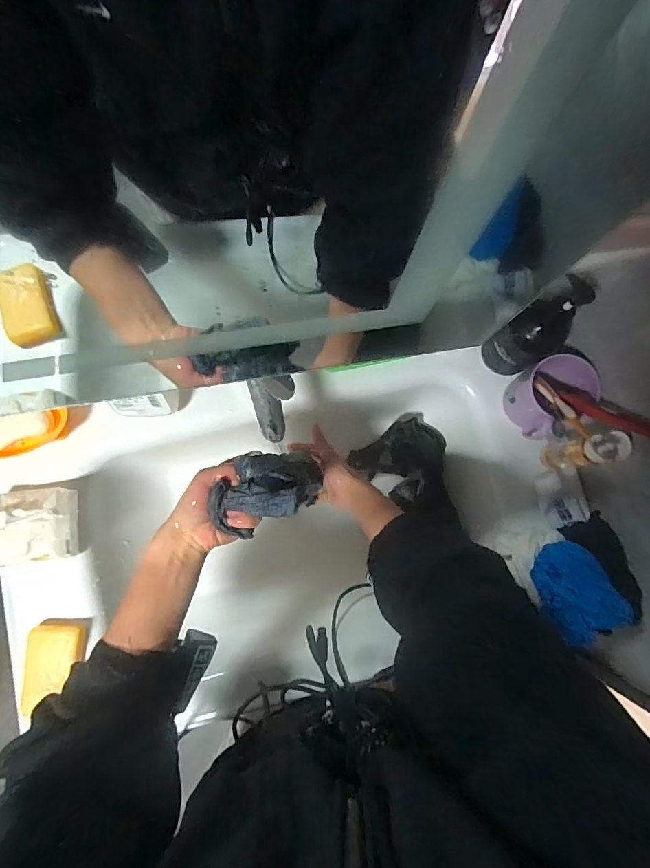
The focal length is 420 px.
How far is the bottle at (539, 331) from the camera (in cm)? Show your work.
Edges: (490, 370), (596, 283)
Actual size ~ 17.0 cm
Size in the image = sqrt((596 - 490)**2 + (370 - 283)**2) = 137 px
Distance from the camera = focal length * actual size / size in the image = 420 * 17.0 / 137 = 52.1 cm
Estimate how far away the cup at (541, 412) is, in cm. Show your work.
Edges: (512, 424), (590, 362)
Actual size ~ 13.4 cm
Size in the image = sqrt((590 - 512)**2 + (424 - 362)**2) = 100 px
Distance from the camera = focal length * actual size / size in the image = 420 * 13.4 / 100 = 56.3 cm
